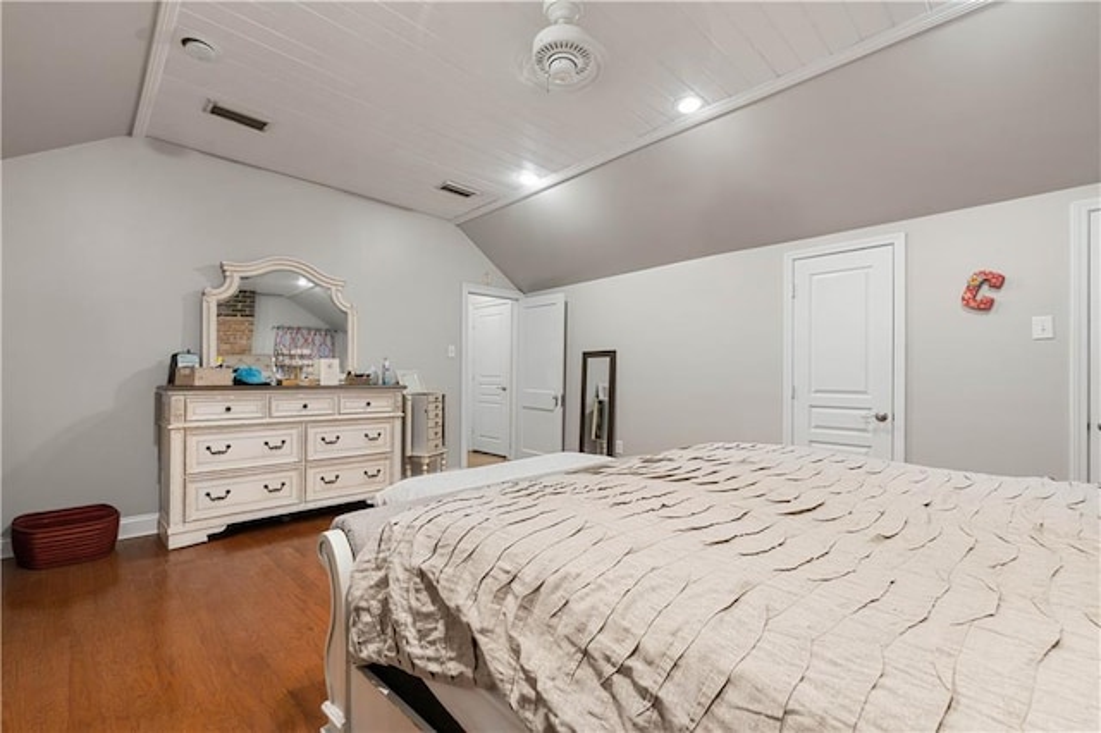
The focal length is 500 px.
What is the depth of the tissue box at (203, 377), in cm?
315.3
